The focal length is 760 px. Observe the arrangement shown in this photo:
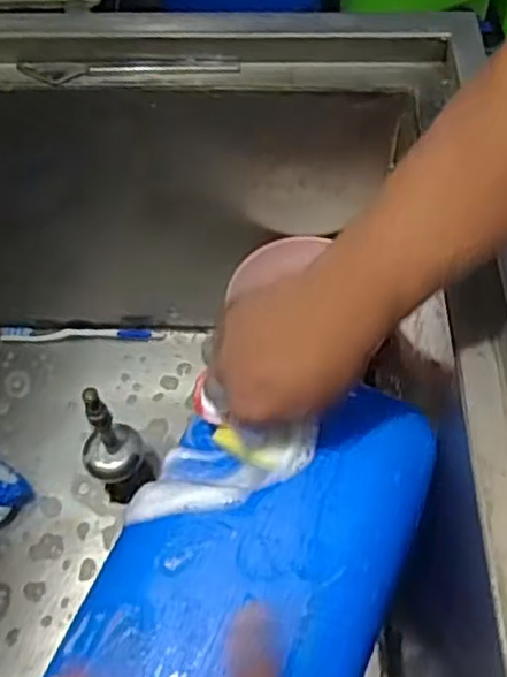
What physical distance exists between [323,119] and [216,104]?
0.086 meters

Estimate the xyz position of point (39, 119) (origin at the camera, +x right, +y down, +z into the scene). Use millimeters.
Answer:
(-174, -178, 612)

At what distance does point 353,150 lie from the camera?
627 mm

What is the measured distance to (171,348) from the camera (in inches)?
36.39

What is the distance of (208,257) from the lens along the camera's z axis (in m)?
0.821

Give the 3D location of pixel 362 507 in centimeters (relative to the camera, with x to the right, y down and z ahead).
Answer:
(6.7, 10.1, 48.0)

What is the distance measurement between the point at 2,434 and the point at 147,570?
468mm

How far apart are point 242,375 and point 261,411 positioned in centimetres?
2.4

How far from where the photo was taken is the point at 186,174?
685 mm

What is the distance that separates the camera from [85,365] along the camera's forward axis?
91.5 cm

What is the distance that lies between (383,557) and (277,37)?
373 millimetres

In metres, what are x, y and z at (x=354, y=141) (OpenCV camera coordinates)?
(0.084, -0.164, 0.616)

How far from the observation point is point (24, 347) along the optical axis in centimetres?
93.0

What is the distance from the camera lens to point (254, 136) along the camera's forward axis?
0.621 m

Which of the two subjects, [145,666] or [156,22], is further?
[156,22]

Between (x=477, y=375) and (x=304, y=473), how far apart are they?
122mm

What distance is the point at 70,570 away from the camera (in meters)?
0.813

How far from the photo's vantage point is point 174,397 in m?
0.891

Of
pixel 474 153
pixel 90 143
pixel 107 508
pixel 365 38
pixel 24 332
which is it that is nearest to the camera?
pixel 474 153

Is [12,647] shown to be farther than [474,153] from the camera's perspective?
Yes

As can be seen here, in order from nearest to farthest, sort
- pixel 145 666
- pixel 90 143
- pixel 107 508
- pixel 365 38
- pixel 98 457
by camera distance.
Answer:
pixel 145 666
pixel 365 38
pixel 90 143
pixel 98 457
pixel 107 508

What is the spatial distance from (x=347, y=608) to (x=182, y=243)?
448mm

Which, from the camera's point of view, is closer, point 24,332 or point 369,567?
point 369,567
